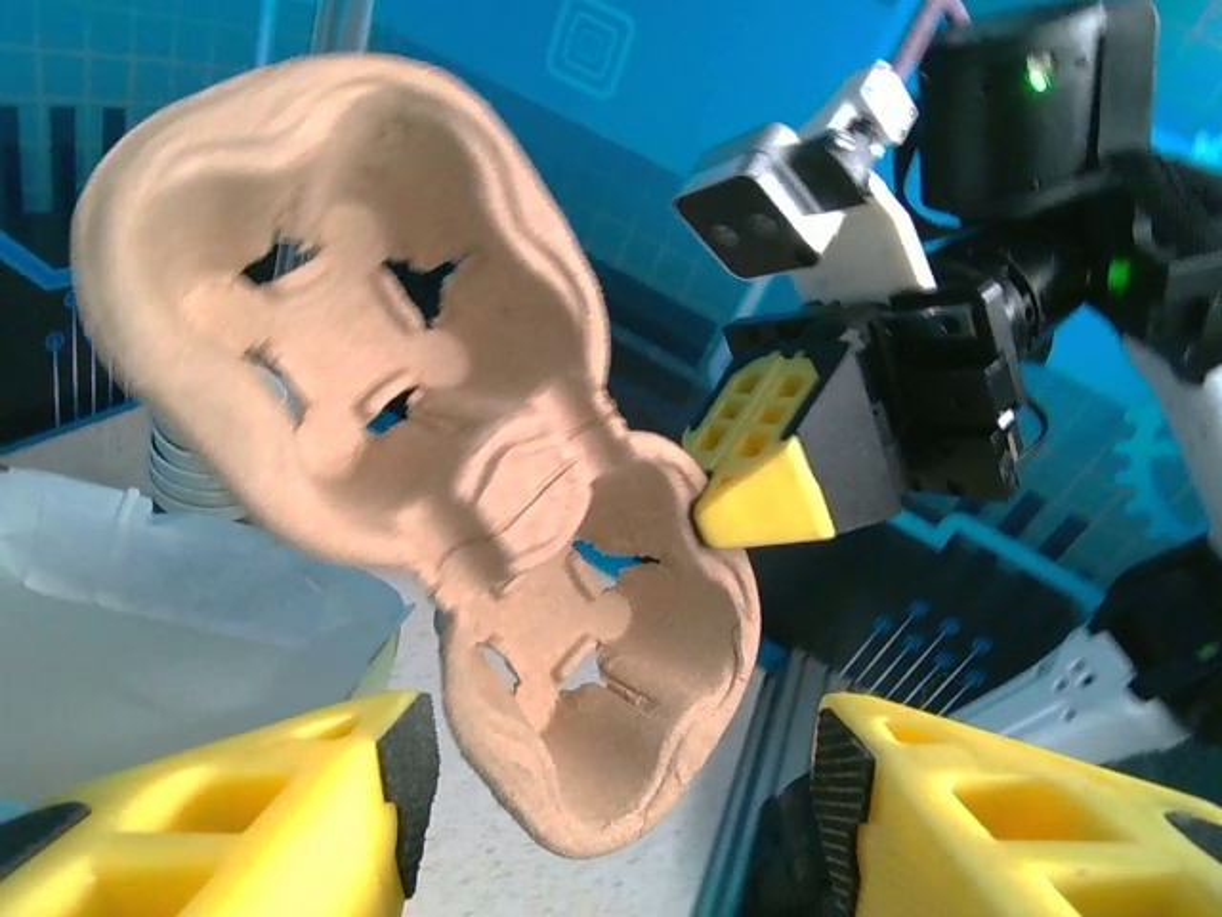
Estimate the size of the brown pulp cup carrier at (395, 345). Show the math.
Real size ≈ 21.2 cm
Edge pixels: (176, 103), (730, 715)
Size in pixels = √((730 − 176)² + (715 − 103)²) = 826 px
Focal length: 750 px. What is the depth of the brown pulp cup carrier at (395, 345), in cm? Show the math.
Distance = focal length × real size ÷ size in pixels = 750 × 21.2 ÷ 826 = 19.2 cm
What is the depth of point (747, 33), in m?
0.633
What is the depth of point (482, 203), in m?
0.185
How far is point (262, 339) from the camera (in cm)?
18.0
